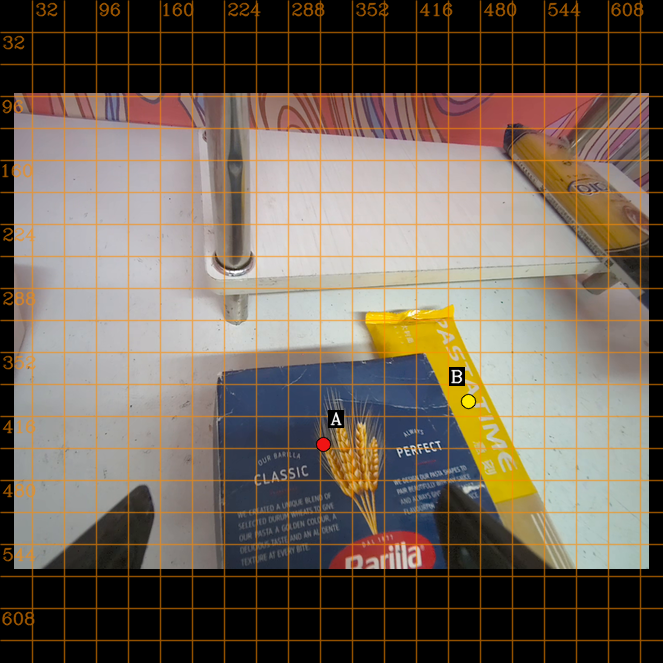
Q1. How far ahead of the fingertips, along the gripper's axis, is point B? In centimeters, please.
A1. around 11.7 centimeters

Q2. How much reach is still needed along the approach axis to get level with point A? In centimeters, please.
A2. around 5.3 centimeters

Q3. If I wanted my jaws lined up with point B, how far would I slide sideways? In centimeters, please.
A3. right by 14.0 centimeters

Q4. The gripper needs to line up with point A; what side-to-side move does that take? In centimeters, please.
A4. right by 1.8 centimeters

